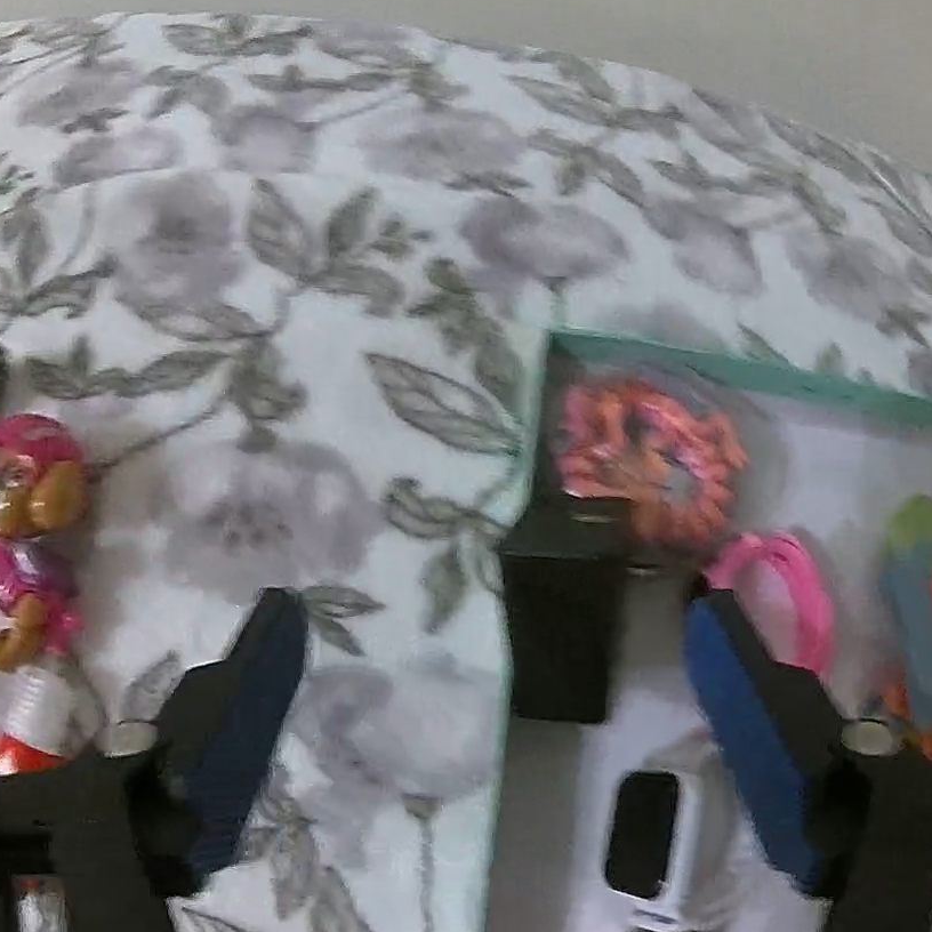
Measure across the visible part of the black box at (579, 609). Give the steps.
Physical size ≈ 2.8 cm
Opposite edges: (504, 598), (622, 616)
Size in the image = √((622 - 504)² + (616 - 598)²) = 119 px
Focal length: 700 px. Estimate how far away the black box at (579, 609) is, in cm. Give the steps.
Distance from the camera = focal length × physical size / size in the image = 700 × 2.8 / 119 = 16.5 cm
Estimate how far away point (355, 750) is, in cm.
18.6
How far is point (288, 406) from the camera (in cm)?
23.7
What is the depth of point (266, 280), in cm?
26.2
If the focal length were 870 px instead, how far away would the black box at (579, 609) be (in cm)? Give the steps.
Distance from the camera = focal length × physical size / size in the image = 870 × 2.8 / 119 = 20.5 cm
